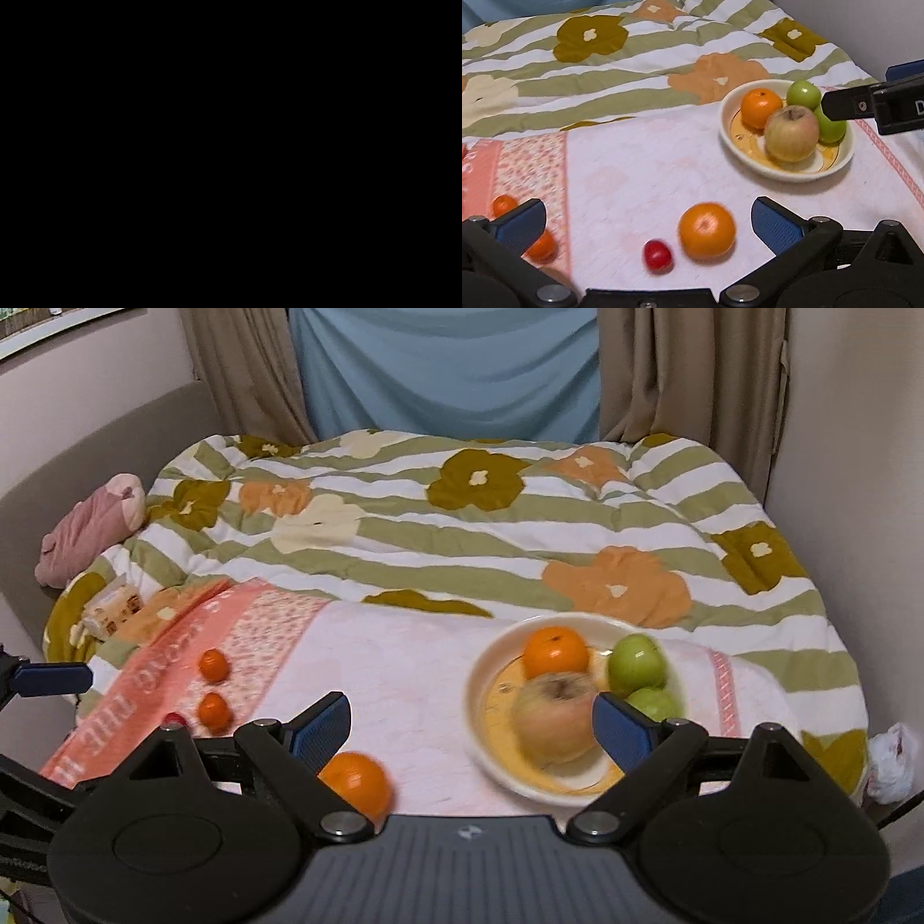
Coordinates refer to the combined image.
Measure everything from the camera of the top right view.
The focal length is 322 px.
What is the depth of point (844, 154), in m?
0.36
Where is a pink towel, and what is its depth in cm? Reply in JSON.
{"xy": [517, 165], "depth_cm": 43.5}
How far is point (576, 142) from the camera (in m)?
0.46
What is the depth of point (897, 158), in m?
0.37
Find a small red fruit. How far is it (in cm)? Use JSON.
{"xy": [657, 255], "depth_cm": 29.6}
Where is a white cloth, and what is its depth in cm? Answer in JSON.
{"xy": [636, 157], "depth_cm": 42.7}
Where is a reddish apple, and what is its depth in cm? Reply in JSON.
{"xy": [790, 133], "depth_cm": 34.9}
